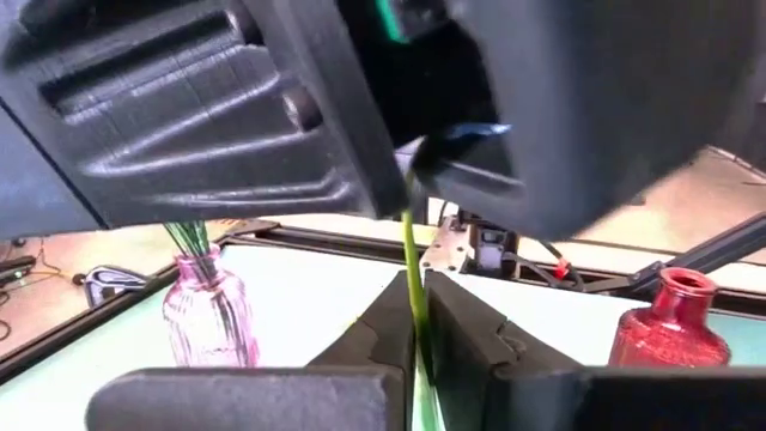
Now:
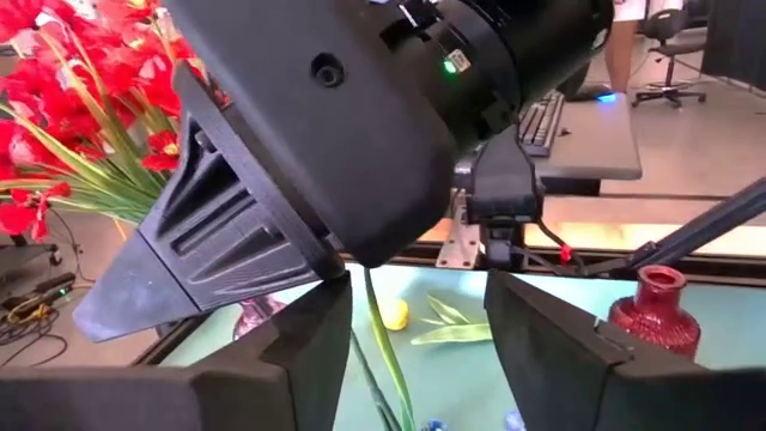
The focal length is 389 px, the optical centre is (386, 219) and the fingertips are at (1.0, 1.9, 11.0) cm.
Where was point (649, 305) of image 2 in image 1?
[672, 312]
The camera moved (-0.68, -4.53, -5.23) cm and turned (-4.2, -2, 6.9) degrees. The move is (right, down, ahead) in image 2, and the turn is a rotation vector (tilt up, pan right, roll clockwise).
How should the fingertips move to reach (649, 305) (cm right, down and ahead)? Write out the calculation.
Same point in image 1: (672, 312)
Lens distortion: small
With the camera's turn undone = (672, 312) rotated by (4.2, 2, -6.9) degrees = (698, 248)
Shift in y = 248 - 305 = -57 px
Pixels from centre = 248 - 219 = 29 px
Depth = (focal length * move down - pixels from centre * move ahead) / shift = (389 * (-4.53) - 29 * (-5.23)) / (-57) = (-1762.17 - (-151.67)) / (-57) = -1610.5 / (-57) = 28.3 cm
Right of the camera ~ 19.4 cm
Down from the camera ~ 6.4 cm
From the fingertips = (right, down, depth) - fingertips = (19.4, 6.4, 28.3) - (1.0, 1.9, 11.0) = (18.4, 4.5, 17.3) cm
Is that point where the fingertips would close? no
